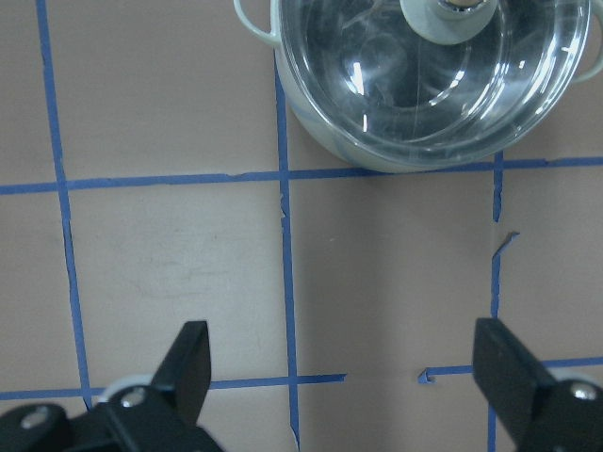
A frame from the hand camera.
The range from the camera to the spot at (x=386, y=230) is 49.0 cm.
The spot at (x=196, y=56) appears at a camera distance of 46.7 cm.
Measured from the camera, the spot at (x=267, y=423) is 49.7 cm away.
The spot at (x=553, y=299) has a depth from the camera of 50.4 cm.
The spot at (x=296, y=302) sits 49.0 cm from the camera.
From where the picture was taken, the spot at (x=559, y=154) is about 49.5 cm away.
